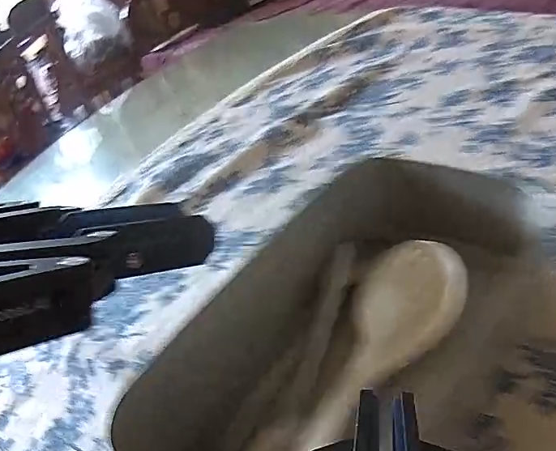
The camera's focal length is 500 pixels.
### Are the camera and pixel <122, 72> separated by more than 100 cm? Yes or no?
yes

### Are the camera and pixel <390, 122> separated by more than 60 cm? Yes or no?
no

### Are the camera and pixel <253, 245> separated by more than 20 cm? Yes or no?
yes

